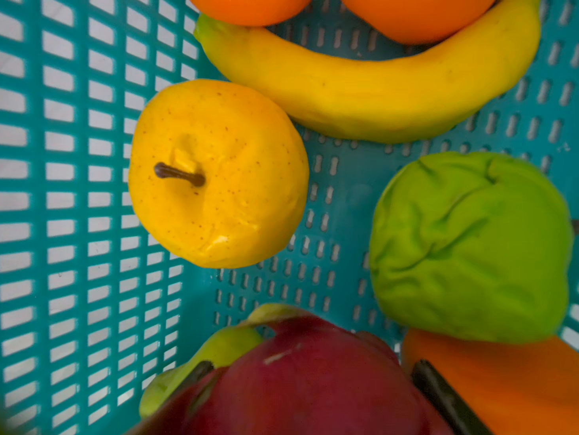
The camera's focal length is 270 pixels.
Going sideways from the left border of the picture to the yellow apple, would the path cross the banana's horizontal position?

No

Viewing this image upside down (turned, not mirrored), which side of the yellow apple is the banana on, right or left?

Left

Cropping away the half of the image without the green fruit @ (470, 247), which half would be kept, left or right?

Right

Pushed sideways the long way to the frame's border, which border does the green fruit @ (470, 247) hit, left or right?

Left

